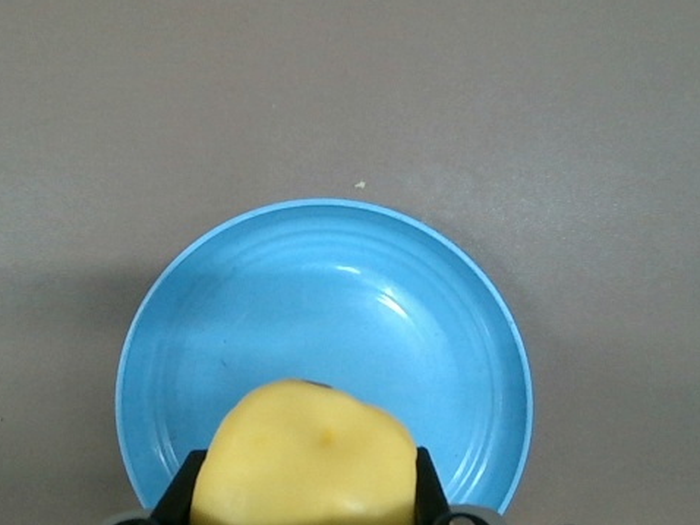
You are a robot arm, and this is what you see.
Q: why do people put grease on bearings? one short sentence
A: Grease cuts friction and wear between the moving parts.
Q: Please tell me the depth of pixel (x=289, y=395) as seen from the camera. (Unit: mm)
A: around 152 millimetres
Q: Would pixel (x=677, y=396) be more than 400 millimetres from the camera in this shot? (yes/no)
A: no
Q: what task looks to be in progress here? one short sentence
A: The gripper is holding a lumpy item over a dish, either placing it or picking it up.
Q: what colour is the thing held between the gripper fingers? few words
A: pale yellow
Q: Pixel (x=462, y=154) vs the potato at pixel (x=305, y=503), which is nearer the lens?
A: the potato at pixel (x=305, y=503)
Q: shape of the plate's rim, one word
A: Round
